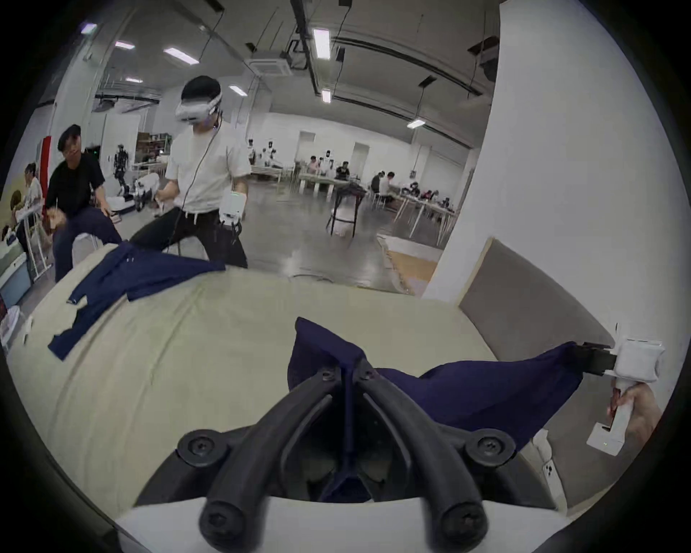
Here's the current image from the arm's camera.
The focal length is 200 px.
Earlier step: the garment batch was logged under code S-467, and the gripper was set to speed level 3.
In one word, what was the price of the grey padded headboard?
Unknown

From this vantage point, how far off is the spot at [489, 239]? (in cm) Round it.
90 cm.

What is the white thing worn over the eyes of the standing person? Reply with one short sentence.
It looks like a virtual reality headset.

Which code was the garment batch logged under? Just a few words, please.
Code S-467

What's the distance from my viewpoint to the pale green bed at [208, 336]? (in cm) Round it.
47 cm.

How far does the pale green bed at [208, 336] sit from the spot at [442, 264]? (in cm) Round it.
136 cm.

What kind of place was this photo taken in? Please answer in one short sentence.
It is a large indoor workspace with people sitting at tables in the background.

